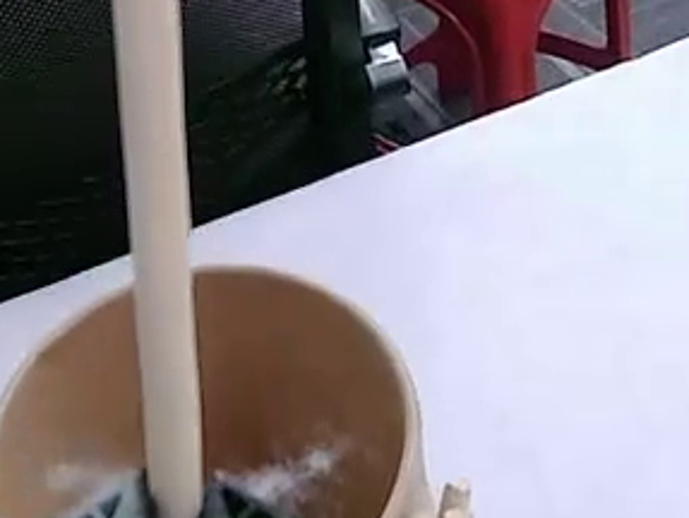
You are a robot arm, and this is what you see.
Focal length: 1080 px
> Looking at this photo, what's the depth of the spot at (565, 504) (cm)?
36.8
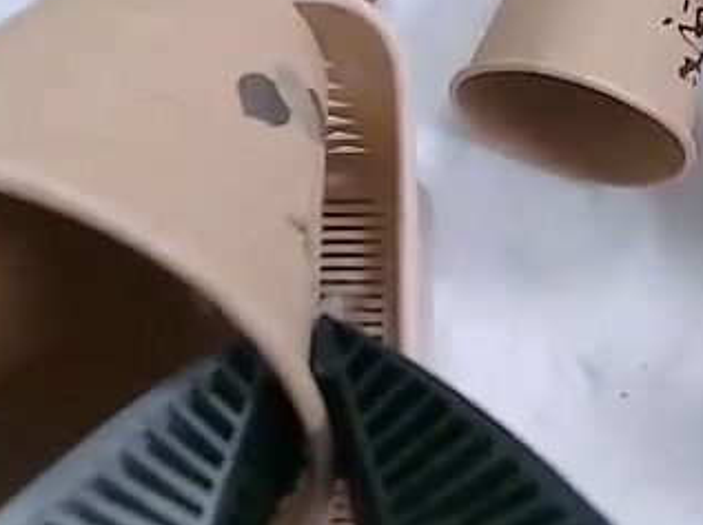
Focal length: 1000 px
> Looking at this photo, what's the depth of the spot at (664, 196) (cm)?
33.4
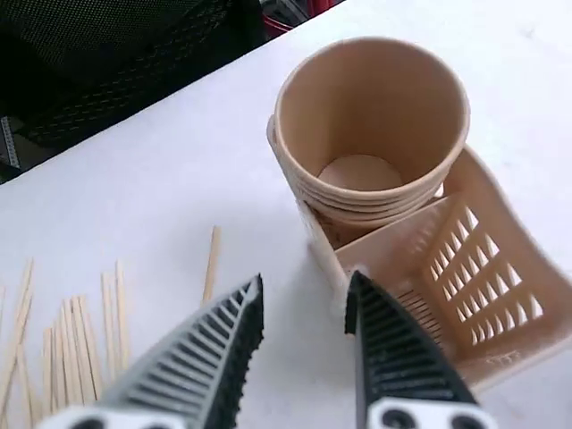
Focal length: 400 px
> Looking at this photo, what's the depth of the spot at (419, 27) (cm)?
41.5
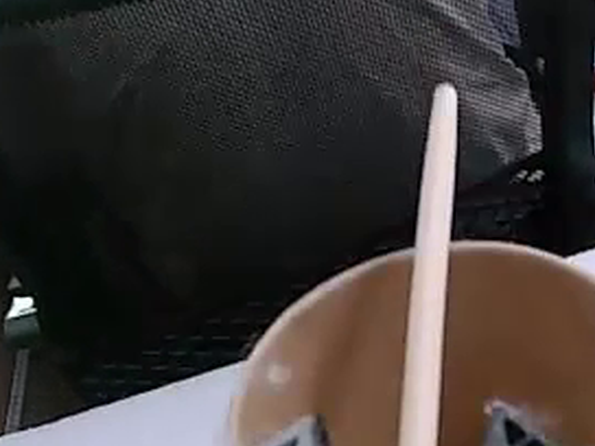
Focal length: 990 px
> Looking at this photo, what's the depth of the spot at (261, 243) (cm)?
73.9
